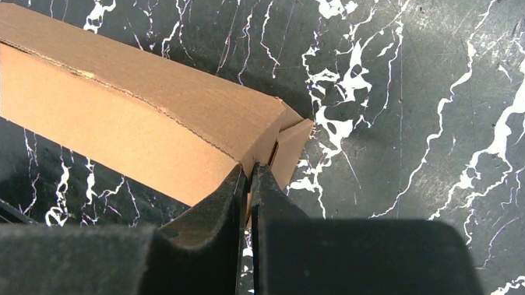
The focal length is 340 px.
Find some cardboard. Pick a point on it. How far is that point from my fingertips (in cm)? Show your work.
Where the fingertips would meet: at (249, 171), depth ≈ 14.9 cm
Cardboard: at (214, 135), depth ≈ 13.1 cm
Forward = object depth − fingertip depth = 13.1 − 14.9 = -1.8 cm
Right of the fingertips ≈ -1.3 cm
Down from the fingertips ≈ -1.6 cm
Total distance = √(forward² + right² + down²) = √((-1.8)² + (-1.3)² + (-1.6)²) = 2.7 cm
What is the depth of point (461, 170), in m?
0.220
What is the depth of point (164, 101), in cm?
14.3
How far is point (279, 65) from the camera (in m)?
0.244
